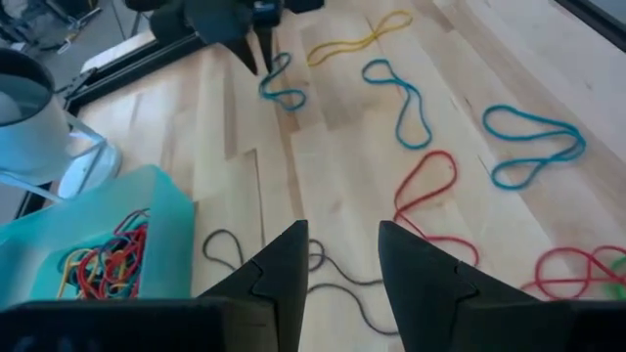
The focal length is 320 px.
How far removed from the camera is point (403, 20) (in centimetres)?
40.3

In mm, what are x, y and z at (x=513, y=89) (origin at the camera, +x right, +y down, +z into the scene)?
(186, -85, 297)

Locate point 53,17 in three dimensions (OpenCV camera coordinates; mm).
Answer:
(-2975, -1834, 3555)

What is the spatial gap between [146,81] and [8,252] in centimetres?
32.6

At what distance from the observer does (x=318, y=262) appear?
0.277 meters

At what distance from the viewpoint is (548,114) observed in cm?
27.2

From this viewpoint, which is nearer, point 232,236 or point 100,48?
point 232,236

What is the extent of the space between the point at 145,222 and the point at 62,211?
107mm

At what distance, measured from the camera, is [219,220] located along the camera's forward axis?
1.115 ft

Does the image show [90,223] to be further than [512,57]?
Yes

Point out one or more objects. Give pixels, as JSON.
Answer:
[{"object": "dark band", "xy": [316, 255]}]

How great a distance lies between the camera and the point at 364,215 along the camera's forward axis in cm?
28.4

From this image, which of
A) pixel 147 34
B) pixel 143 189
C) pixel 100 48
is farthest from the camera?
pixel 100 48

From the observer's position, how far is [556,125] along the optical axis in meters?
0.264

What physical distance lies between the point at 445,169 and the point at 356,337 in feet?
0.521

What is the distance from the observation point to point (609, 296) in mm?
196

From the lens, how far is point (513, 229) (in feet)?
0.774

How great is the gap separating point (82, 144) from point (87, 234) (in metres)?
0.165
